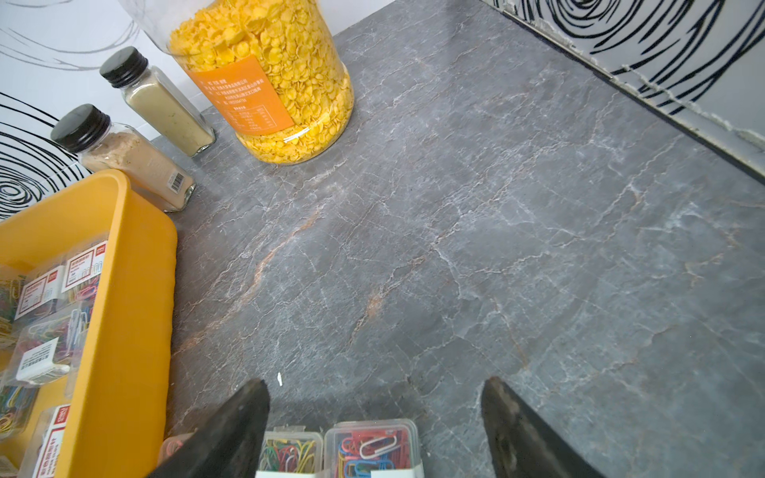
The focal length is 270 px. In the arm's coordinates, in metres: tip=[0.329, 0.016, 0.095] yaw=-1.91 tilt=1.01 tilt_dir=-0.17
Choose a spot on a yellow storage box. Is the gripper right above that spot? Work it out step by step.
Yellow storage box: pixel (115, 425)
Going straight down, the gripper lands at: (410, 397)
Error right in the picture ~ -0.172 m
Error up in the picture ~ -0.017 m
Picture right, in the arm's axes = (cos(yaw), sin(yaw)) = (cos(-1.91), sin(-1.91)) = (-0.333, -0.943)
Picture up, in the arm's axes = (-sin(yaw), cos(yaw)) = (0.943, -0.333)
Move = error right * picture right + error up * picture up = -0.172 * (-0.333, -0.943) + (-0.017) * (0.943, -0.333) = (0.041, 0.168) m
Target = tip + move = (0.329, 0.016) + (0.041, 0.168) = (0.370, 0.184) m
Length of the move = sqrt(0.041**2 + 0.168**2) = 0.173 m
Lined up (within 0.02 m)? 0.173 >= 0.02, so no
